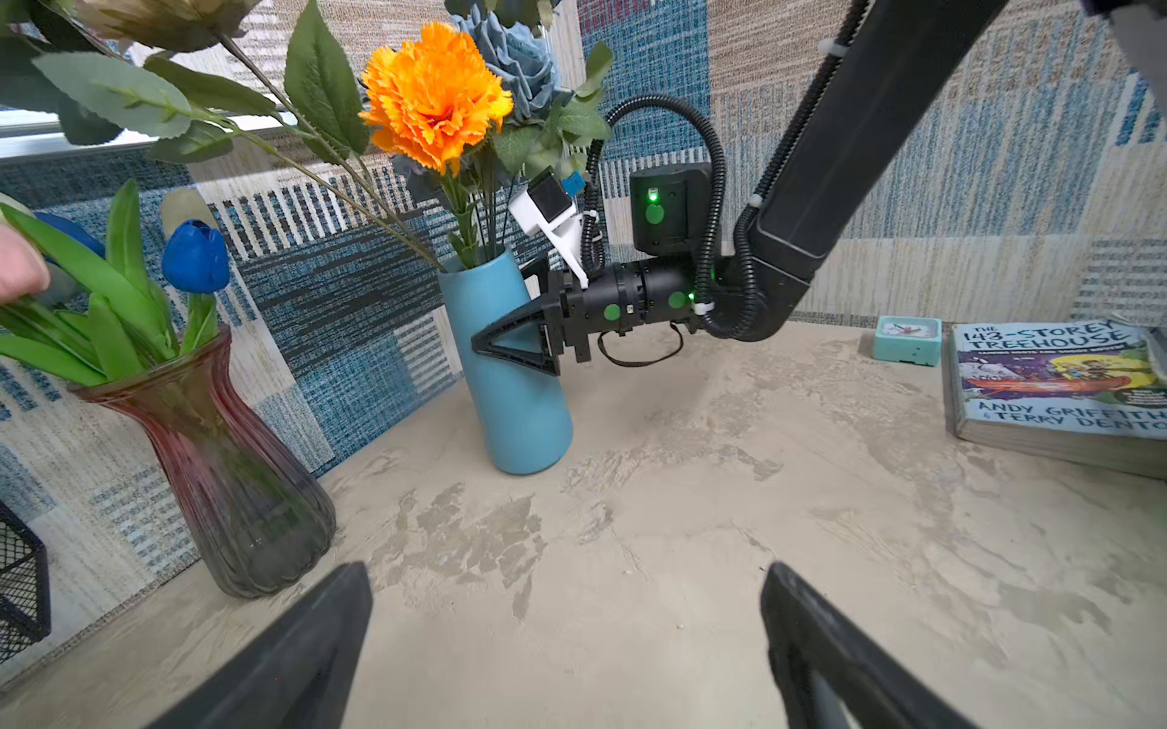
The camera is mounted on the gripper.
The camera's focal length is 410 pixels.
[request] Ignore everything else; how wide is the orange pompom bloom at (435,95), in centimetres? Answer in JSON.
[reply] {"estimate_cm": 9.0}
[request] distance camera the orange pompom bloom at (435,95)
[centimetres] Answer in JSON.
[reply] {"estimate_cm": 27.6}
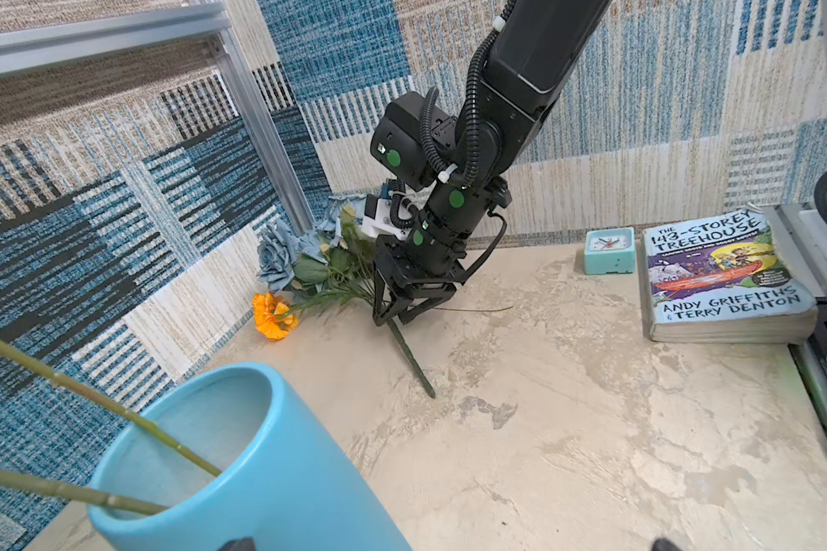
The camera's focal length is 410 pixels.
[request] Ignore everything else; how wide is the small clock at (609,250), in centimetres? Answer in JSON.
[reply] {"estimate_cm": 6.1}
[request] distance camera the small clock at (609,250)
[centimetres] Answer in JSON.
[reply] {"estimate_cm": 53.0}
